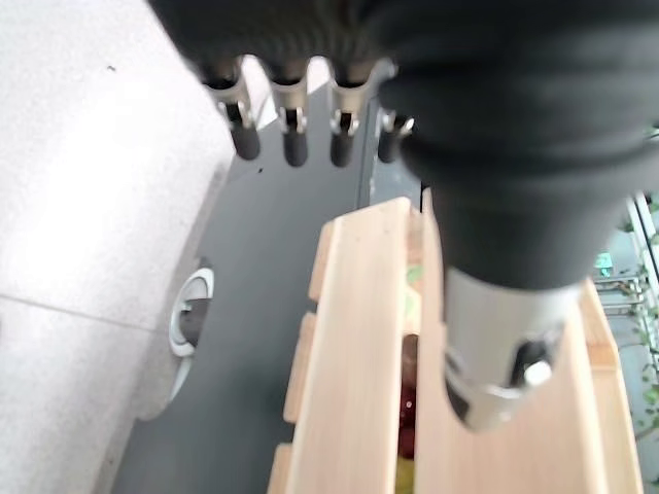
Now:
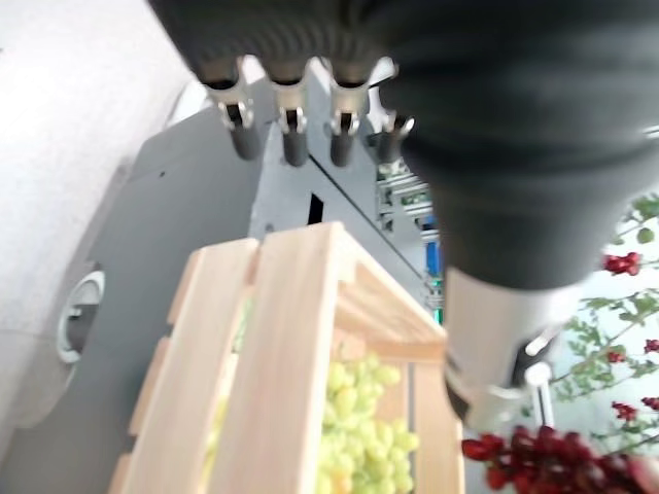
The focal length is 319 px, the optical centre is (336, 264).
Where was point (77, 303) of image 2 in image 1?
[188, 298]
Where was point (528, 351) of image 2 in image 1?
on the gripper
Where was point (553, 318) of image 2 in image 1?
on the gripper
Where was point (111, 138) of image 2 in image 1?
[208, 146]
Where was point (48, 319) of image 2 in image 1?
[161, 315]
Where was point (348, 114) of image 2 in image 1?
on the gripper
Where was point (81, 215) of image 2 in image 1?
[186, 218]
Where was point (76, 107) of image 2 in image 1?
[178, 118]
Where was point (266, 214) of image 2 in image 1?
[379, 192]
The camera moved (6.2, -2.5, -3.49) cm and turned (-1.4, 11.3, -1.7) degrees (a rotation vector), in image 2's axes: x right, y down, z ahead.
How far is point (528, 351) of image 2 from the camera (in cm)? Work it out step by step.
Match in image 1: it moves with the camera, so can't triangulate
Depth ≈ 9.9 cm
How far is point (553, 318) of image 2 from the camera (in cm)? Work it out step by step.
Match in image 1: it moves with the camera, so can't triangulate
Depth ≈ 8.7 cm
